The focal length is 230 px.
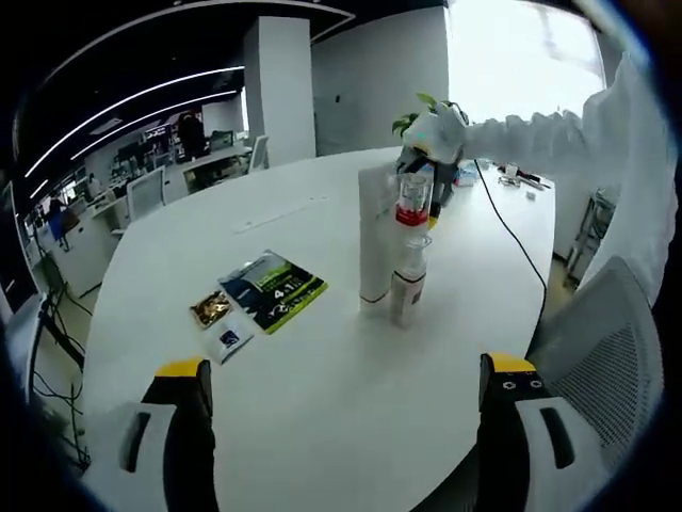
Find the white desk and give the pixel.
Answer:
[321, 406]

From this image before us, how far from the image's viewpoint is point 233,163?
2864 mm

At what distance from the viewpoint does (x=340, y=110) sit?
2.903 m

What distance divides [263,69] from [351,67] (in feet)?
4.145

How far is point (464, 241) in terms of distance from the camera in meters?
0.431

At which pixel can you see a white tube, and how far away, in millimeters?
(375,238), 215 millimeters

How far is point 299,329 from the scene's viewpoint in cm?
27.5

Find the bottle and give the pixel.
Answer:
(408, 280)

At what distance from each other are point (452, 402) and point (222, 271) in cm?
41.2

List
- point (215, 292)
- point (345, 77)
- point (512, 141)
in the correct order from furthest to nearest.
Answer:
1. point (345, 77)
2. point (215, 292)
3. point (512, 141)

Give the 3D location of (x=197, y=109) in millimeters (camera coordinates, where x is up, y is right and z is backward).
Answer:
(3404, -3430, -3559)

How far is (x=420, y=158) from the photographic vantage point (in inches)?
12.15

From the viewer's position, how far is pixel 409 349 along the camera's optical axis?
0.245 meters

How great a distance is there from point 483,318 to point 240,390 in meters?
0.328

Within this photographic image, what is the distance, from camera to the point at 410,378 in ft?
0.703

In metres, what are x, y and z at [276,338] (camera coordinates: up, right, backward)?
(-0.104, -0.087, -0.263)

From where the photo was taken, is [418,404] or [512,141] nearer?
[418,404]

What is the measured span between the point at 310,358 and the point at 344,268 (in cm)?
17.2

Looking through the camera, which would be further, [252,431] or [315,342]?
[315,342]

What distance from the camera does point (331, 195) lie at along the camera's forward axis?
2.146ft
